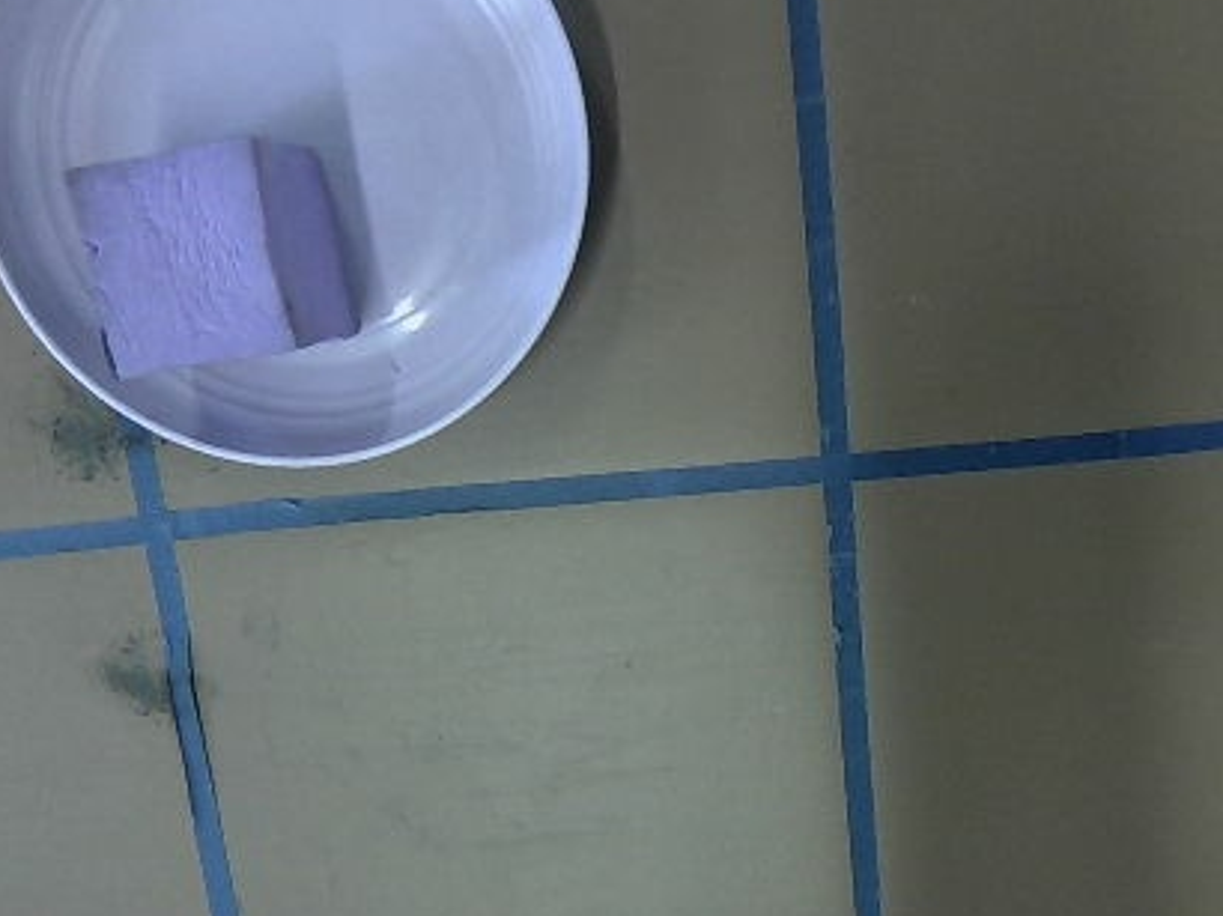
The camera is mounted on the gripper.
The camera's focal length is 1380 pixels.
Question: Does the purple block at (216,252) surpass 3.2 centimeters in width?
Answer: yep

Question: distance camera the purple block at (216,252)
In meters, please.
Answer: 0.402 meters

